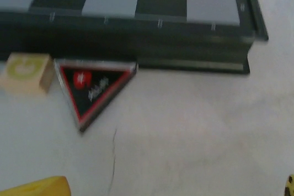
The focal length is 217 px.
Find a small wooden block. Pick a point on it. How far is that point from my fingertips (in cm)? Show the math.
Where the fingertips would meet: pixel (177, 186), depth ≈ 9.3 cm
Small wooden block: pixel (25, 71), depth ≈ 16.2 cm
Ahead = object depth - fingertip depth = 16.2 - 9.3 = 6.9 cm
Right of the fingertips ≈ -11.4 cm
Down from the fingertips ≈ -6.0 cm
Straight-line distance = √(ahead² + right² + down²) = √(6.9² + (-11.4)² + (-6.0)²) = 14.6 cm
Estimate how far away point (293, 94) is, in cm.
18.3
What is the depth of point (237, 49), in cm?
17.1
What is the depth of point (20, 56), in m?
0.17
